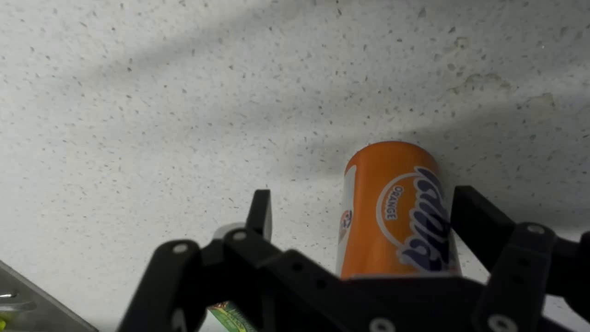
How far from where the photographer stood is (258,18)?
6.09 inches

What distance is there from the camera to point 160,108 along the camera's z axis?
200 millimetres

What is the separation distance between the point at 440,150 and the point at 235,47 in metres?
0.119

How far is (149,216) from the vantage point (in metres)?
0.273

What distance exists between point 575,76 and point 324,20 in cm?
11.1

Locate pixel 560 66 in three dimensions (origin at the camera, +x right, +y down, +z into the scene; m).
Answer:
(0.112, -0.043, 0.144)

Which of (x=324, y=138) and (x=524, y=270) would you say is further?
(x=324, y=138)

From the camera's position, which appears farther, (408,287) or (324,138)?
(324,138)

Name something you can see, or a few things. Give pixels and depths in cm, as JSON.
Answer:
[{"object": "can", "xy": [392, 216], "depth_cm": 14.7}]

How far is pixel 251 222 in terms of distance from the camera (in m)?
0.127

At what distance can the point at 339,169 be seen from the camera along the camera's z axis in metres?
0.204

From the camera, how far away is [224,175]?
0.226 m

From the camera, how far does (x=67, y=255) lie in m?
0.346

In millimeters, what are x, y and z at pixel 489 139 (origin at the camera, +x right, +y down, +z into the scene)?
(98, -14, 173)

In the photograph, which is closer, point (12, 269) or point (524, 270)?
point (524, 270)

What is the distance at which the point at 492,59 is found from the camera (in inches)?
5.81

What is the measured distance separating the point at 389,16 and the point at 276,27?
50 mm

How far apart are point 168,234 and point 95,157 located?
0.086 metres
